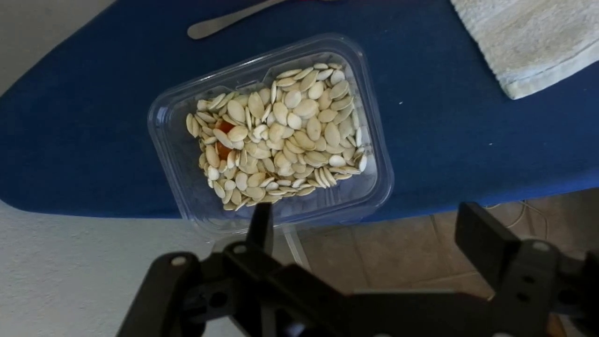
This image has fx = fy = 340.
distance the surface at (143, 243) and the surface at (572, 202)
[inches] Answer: 52.8 in
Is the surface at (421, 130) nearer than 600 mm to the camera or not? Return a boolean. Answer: true
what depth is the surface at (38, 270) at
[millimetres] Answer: 464 mm
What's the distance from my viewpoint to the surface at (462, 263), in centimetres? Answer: 132.5 cm
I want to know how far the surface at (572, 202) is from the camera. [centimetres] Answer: 118.4 cm
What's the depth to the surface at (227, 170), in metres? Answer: 0.318 m
